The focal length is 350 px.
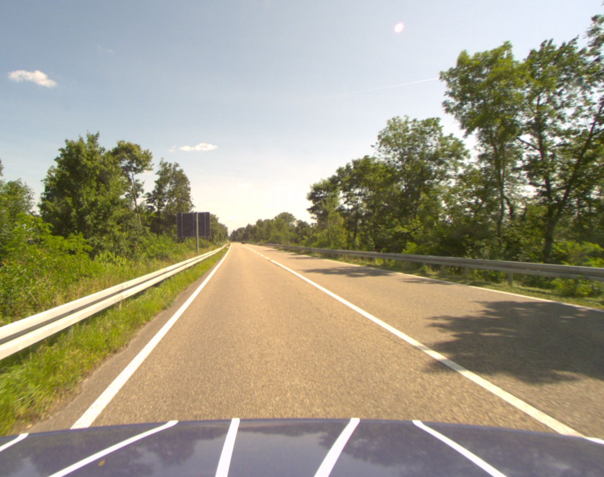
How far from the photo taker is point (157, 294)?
9.17 metres

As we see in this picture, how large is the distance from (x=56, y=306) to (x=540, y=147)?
88.4 feet

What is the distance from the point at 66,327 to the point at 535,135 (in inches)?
949

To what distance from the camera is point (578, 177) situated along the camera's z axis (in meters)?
20.5

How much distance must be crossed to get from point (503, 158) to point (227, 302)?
54.1 feet

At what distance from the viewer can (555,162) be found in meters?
23.2

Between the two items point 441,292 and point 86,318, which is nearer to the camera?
point 86,318

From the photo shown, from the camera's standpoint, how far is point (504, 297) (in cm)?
1046

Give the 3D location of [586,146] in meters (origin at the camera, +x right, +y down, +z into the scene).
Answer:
(13.68, -4.52, 20.58)

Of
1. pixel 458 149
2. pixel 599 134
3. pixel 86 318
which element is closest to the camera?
pixel 86 318

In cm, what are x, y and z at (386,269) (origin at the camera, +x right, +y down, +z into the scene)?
(389, 154, 1828)

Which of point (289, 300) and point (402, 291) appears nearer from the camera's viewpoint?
point (289, 300)

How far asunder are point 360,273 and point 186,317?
1085cm

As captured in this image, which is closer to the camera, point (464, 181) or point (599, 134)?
point (599, 134)

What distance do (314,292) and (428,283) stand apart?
448 cm

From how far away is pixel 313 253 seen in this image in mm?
36975

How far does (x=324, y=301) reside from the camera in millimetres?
9600

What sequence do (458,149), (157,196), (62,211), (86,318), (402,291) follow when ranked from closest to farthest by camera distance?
(86,318)
(402,291)
(62,211)
(458,149)
(157,196)

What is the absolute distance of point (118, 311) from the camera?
20.5 feet

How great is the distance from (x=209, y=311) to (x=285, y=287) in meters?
4.38

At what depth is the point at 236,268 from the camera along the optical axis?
2062cm

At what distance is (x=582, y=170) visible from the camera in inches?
829

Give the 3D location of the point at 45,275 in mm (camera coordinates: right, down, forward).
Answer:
(-7332, 1054, 8885)
